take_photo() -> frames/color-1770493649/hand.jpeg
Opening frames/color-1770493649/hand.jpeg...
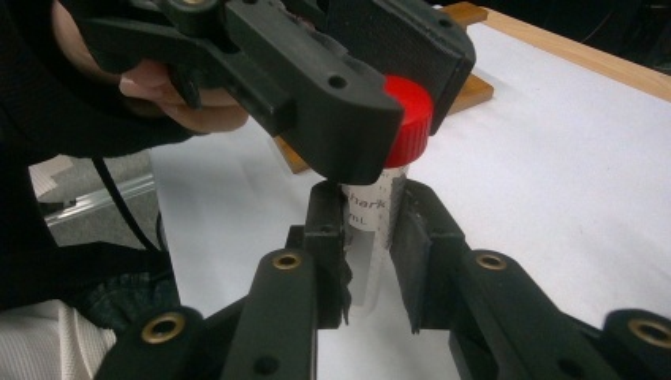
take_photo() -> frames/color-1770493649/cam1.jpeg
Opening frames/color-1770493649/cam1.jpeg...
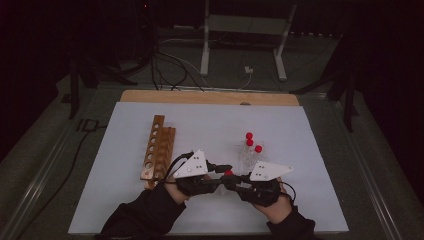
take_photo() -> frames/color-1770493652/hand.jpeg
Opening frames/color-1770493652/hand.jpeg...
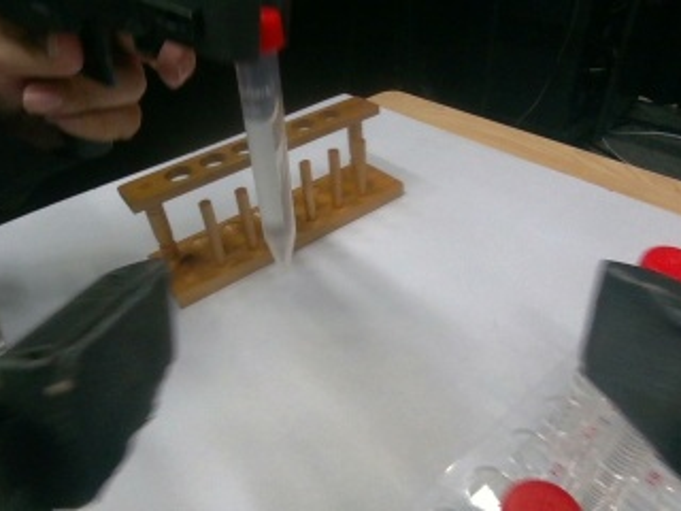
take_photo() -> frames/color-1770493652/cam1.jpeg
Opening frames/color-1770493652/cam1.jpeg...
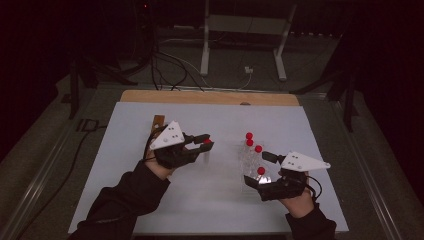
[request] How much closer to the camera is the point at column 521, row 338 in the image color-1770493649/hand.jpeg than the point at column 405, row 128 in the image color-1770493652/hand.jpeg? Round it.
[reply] 54 centimeters
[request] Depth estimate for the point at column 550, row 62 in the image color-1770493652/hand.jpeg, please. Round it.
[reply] 142 centimeters
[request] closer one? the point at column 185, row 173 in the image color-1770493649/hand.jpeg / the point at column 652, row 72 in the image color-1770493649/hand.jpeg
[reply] The point at column 185, row 173 in the image color-1770493649/hand.jpeg
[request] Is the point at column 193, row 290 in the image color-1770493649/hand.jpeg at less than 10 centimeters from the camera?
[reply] No
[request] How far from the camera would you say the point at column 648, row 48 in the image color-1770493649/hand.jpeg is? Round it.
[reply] 130 centimeters
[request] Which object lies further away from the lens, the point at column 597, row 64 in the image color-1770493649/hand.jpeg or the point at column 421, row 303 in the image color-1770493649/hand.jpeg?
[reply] The point at column 597, row 64 in the image color-1770493649/hand.jpeg
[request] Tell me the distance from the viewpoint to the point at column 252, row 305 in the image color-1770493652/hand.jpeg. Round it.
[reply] 36 centimeters
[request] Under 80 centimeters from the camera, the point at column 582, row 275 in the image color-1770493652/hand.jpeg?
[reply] Yes
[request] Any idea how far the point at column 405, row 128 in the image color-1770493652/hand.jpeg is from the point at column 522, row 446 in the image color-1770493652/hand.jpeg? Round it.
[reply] 42 centimeters
